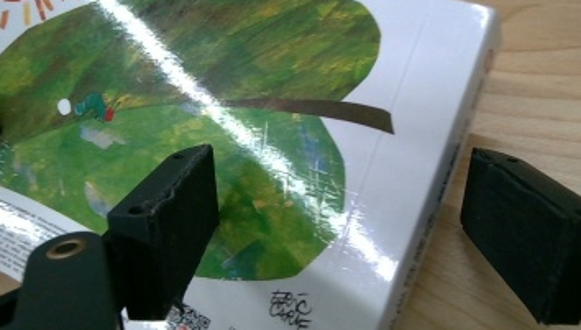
Say how far point 481,112 is from point 279,87. I need it in cm. Answer: About 7 cm.
How far is point 463,235 from me, looking through this camera? I need it in cm. Answer: About 10 cm.
Is it point 532,229 or point 276,77 that's closer to the camera? Answer: Point 532,229.
In the actual world, point 163,230 is how far from point 340,197? I need it in cm. Answer: About 5 cm.
Who is nearer to the camera, point 163,230 or point 279,87? Answer: Point 163,230.
